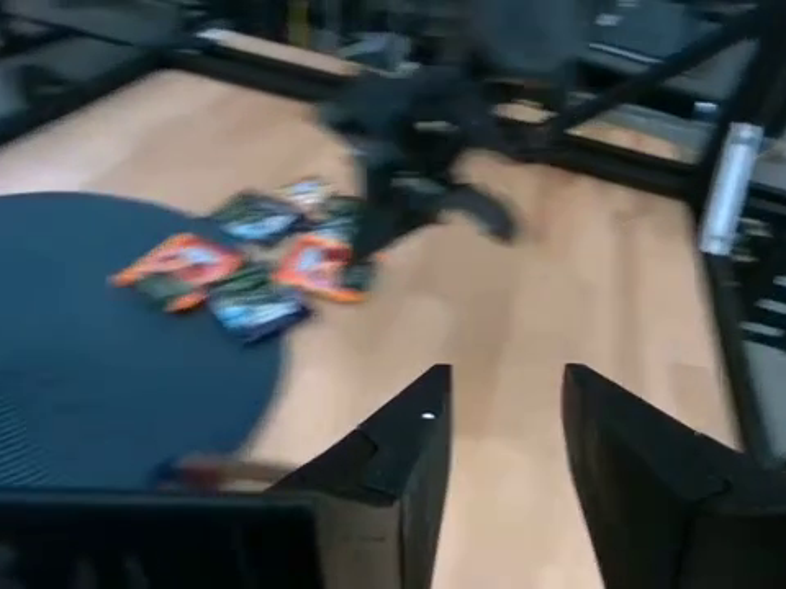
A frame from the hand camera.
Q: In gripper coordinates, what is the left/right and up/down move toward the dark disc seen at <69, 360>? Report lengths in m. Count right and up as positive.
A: (-0.269, -0.105)
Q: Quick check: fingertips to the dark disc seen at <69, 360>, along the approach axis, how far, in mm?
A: 223
